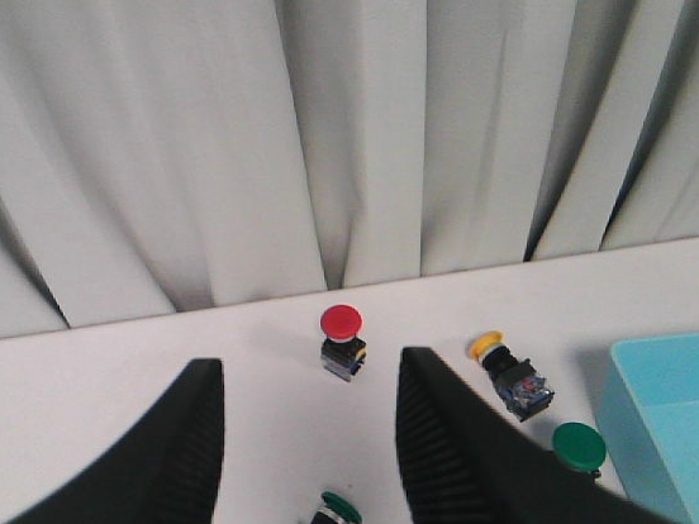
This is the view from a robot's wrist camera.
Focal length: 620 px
Measure the straight-line distance from the red button at pixel (341, 337) to pixel (481, 330). A rough figure will do. Answer in a sentence. Measured in 3D, the distance from the red button at pixel (341, 337) to pixel (481, 330) is 0.17 metres.
I need to know if the yellow button at pixel (505, 367) is closer than 0.31 metres to the camera. Reply YES or NO. NO.
Where along the depth axis is pixel (214, 155), counting from the camera? A rough figure will do. Answer in a sentence. The image puts pixel (214, 155) at a depth of 0.52 metres.
If you measured straight from pixel (214, 155) to the box at pixel (670, 348) with a ruler, what would you get? A rough figure will do. Tell me briefly. Straight-line distance, pixel (214, 155) to the box at pixel (670, 348): 0.40 metres.
